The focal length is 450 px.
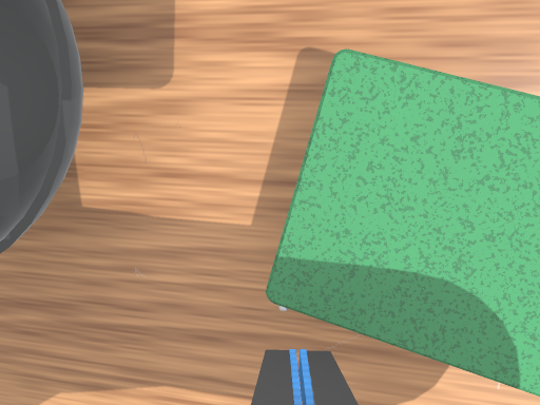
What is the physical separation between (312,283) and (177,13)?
0.326ft

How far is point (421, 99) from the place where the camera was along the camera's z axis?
11.5cm

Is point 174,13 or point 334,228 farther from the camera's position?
point 174,13

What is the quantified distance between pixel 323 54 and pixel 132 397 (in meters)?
0.14

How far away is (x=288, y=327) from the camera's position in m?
0.16

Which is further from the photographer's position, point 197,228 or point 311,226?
point 197,228

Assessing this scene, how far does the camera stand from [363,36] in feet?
0.46

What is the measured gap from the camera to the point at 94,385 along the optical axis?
0.18 metres

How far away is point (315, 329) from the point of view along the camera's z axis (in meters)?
0.16

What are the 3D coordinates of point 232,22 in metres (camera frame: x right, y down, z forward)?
(-0.012, -0.059, 0.147)

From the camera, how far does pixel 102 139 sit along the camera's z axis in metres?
0.16

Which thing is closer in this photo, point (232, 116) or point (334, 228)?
point (334, 228)

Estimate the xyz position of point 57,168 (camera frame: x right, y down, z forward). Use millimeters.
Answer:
(-59, -10, 126)

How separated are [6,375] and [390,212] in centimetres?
17.0

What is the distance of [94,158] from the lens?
0.16 m

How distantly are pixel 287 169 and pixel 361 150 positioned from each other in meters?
0.04

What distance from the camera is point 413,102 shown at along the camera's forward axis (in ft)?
0.38
